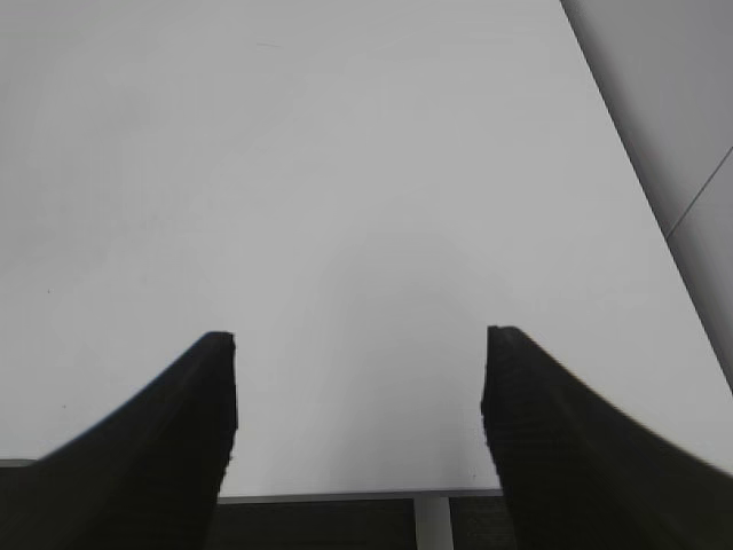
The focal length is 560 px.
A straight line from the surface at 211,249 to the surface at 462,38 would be 0.354m long.
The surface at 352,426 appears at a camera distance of 0.352m.
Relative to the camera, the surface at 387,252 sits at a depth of 0.431m.
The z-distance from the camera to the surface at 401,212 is 0.455m.
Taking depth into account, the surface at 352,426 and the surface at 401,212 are 0.179m apart.
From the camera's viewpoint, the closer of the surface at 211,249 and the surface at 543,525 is the surface at 543,525.
